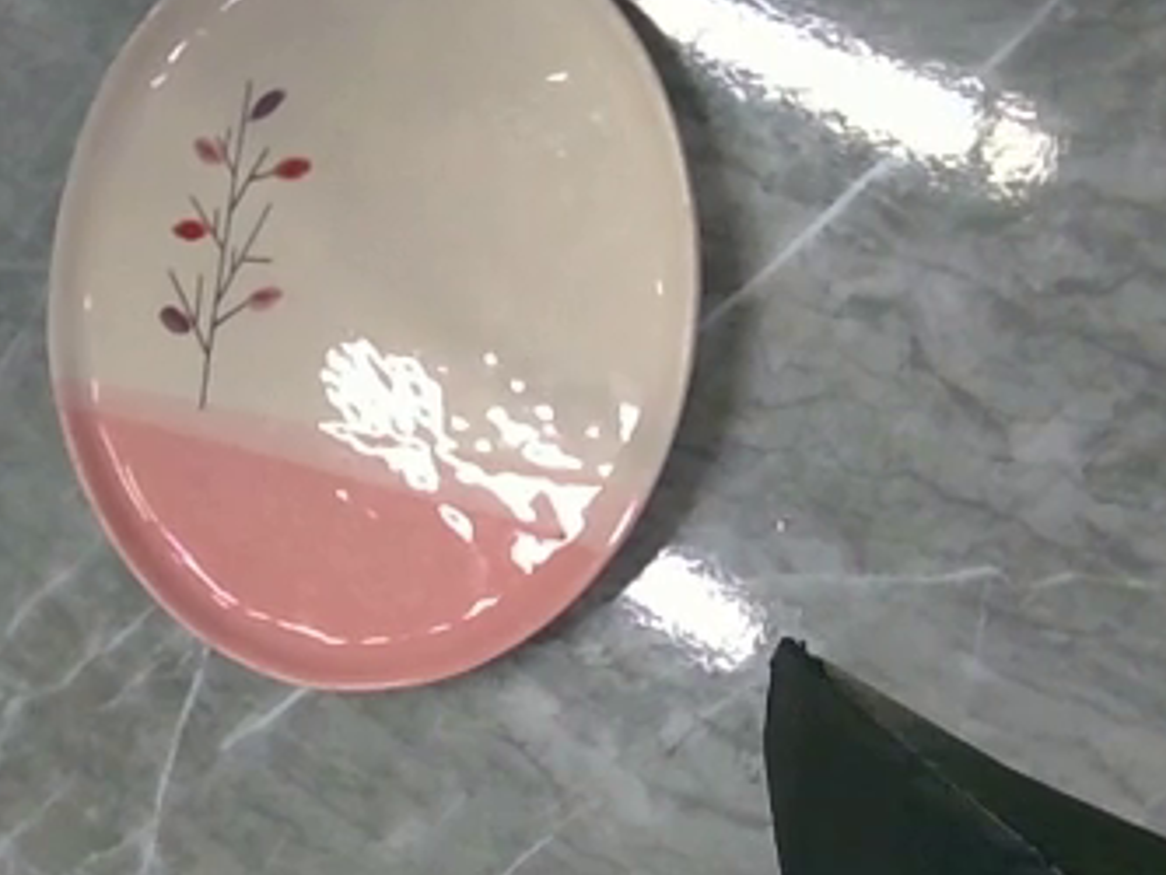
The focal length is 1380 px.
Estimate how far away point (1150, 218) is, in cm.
27.5
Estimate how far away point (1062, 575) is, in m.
0.288
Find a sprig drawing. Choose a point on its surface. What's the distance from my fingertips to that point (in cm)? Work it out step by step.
Where the fingertips would meet: at (361, 681), depth ~ 14.9 cm
Sprig drawing: at (211, 302), depth ~ 39.6 cm
Ahead = object depth - fingertip depth = 39.6 - 14.9 = 24.7 cm
Right of the fingertips ~ -5.2 cm
Down from the fingertips ~ -7.8 cm
Total distance = sqrt(ahead**2 + right**2 + down**2) = sqrt(24.7**2 + (-5.2)**2 + (-7.8)**2) = 26.4 cm
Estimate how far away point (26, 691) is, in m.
0.460
